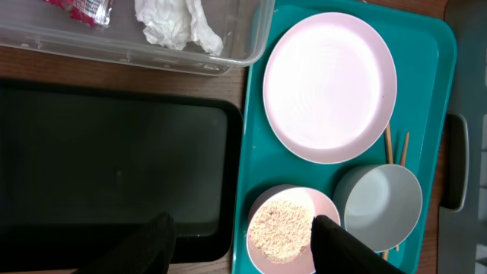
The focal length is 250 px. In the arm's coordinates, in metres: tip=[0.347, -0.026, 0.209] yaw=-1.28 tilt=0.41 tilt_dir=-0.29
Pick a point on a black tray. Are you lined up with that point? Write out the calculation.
Black tray: at (105, 151)
Spot straight below the gripper: (203, 145)
Offset right in the image: about -0.111 m
Offset up in the image: about -0.003 m
Image right, in the arm's axes = (cos(yaw), sin(yaw)) = (cos(-1.28), sin(-1.28)) = (0.287, -0.958)
Image up, in the arm's axes = (-sin(yaw), cos(yaw)) = (0.958, 0.287)
Move = offset right * image right + offset up * image up = -0.111 * (0.287, -0.958) + (-0.003) * (0.958, 0.287) = (-0.035, 0.105) m
Goal = tip + move = (0.347, -0.026) + (-0.035, 0.105) = (0.312, 0.079) m
Length of the move = sqrt((-0.035)^2 + 0.105^2) = 0.111 m
Lined up (within 0.02 m)? 0.111 >= 0.02, so no
